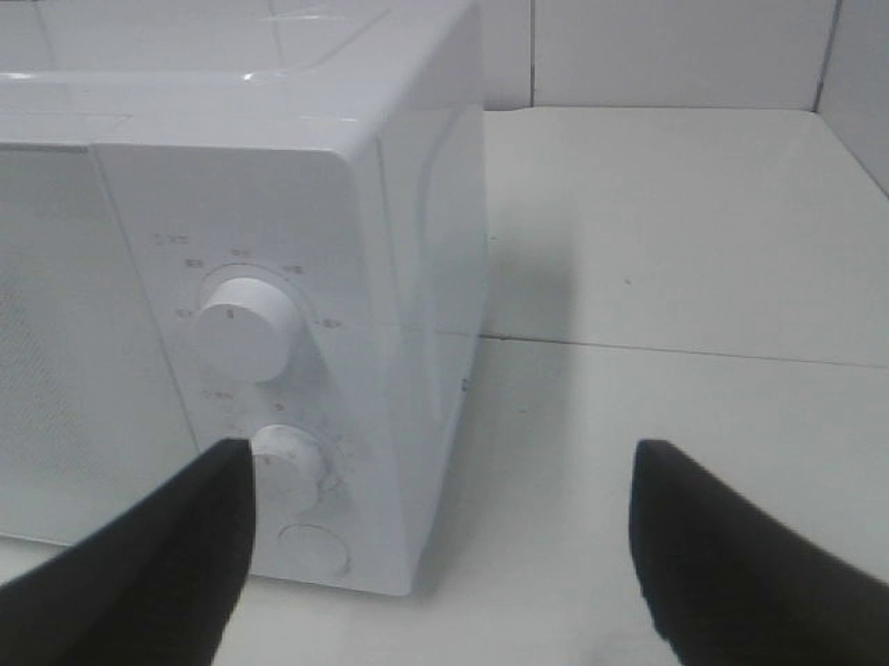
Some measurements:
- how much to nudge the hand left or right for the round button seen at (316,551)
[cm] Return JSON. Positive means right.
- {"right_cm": -6.0}
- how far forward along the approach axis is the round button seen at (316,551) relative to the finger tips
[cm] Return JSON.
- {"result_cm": 17.5}
